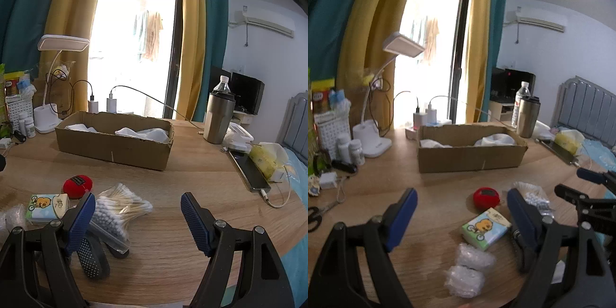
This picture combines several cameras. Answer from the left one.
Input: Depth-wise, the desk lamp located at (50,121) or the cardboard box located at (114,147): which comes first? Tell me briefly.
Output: That's the cardboard box.
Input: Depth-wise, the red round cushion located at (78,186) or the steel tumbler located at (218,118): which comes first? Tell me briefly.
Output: That's the red round cushion.
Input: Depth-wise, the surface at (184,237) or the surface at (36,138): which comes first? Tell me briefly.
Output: That's the surface at (184,237).
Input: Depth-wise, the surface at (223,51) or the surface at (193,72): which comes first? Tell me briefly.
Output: That's the surface at (193,72).
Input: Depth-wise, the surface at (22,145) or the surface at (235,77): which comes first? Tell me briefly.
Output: That's the surface at (22,145).
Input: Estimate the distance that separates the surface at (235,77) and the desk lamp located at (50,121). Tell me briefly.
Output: Estimated: 2.02 metres.
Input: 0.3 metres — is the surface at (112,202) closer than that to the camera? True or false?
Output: true
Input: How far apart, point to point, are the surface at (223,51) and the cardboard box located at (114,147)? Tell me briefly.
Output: The distance is about 1.79 metres.
